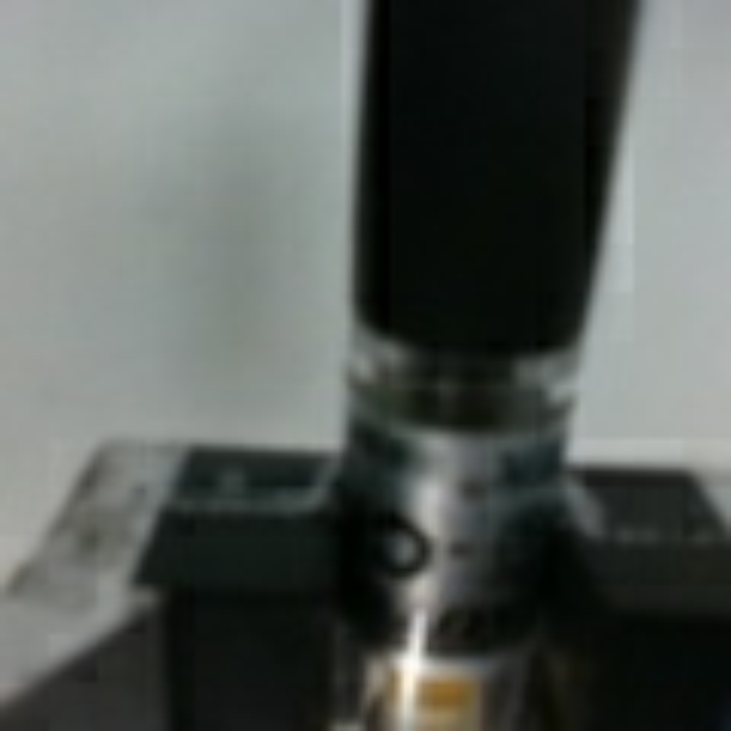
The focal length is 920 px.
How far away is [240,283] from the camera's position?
0.14m

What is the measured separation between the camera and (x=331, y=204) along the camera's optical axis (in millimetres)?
130

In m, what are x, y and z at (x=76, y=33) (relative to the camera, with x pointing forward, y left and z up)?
(0.119, 0.041, 0.046)

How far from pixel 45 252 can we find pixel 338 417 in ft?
0.17

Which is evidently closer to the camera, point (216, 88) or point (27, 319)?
point (216, 88)

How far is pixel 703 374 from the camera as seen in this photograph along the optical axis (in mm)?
143

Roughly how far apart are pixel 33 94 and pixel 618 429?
0.324 feet

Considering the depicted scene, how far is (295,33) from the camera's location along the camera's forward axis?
0.12 m

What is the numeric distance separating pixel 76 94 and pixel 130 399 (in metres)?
0.05

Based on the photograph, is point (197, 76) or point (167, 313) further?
point (167, 313)

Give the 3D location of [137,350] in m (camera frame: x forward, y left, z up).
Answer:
(0.146, 0.041, 0.007)

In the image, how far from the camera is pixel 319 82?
0.395 feet

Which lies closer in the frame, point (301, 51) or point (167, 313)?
point (301, 51)

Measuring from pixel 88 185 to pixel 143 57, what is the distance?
0.067 ft

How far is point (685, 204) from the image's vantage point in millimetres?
127

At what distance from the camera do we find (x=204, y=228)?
13.3 centimetres

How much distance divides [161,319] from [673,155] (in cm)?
7.8

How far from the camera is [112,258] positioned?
0.449 ft

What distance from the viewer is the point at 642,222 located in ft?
0.42

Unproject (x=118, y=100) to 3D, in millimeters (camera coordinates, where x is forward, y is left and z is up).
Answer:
(124, 37, 39)
